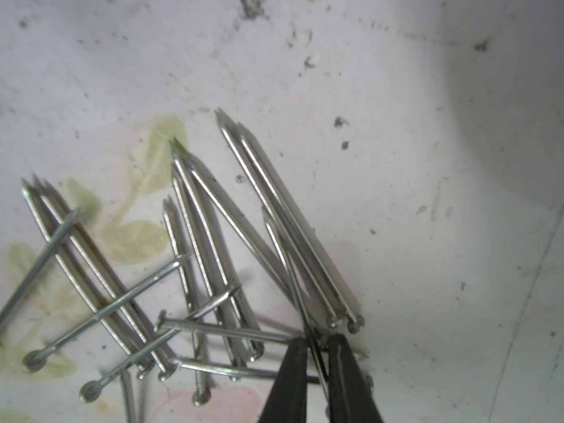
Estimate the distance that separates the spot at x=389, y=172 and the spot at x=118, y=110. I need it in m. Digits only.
0.083

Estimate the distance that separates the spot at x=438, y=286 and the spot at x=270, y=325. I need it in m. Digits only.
0.061

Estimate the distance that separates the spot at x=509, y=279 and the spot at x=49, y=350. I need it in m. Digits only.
0.171

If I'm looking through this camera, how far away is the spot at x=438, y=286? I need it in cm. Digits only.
9.0

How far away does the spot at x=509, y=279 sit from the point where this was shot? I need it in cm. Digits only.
8.5

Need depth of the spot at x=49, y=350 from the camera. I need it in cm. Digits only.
11.7

